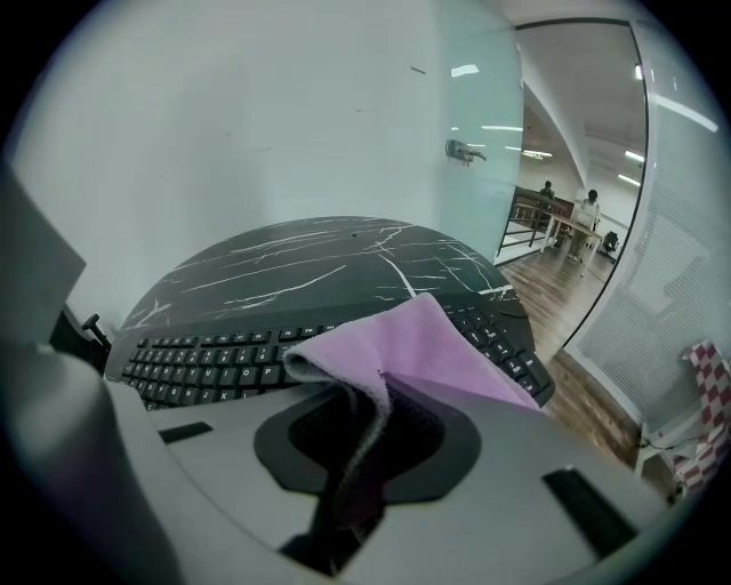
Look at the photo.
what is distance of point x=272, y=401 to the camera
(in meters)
0.062 meters
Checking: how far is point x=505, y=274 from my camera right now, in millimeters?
1733 millimeters
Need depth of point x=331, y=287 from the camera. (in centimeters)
24.6 centimeters
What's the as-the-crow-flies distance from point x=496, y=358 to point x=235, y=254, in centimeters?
52.7 centimeters
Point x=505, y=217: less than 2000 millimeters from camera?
yes
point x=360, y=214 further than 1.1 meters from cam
no
